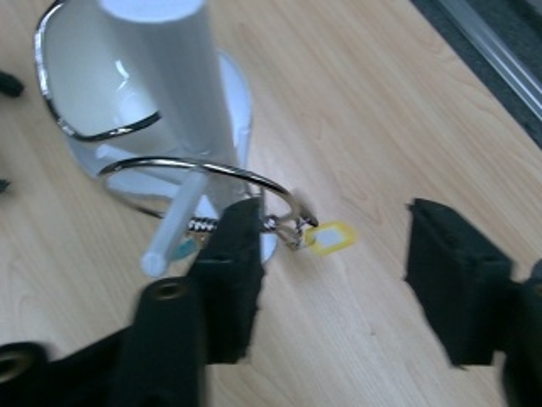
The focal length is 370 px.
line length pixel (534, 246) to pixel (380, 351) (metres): 0.176
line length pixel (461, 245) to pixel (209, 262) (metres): 0.051
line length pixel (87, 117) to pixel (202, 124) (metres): 0.241
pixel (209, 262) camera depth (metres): 0.073
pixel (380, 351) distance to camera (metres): 0.295
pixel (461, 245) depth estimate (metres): 0.072
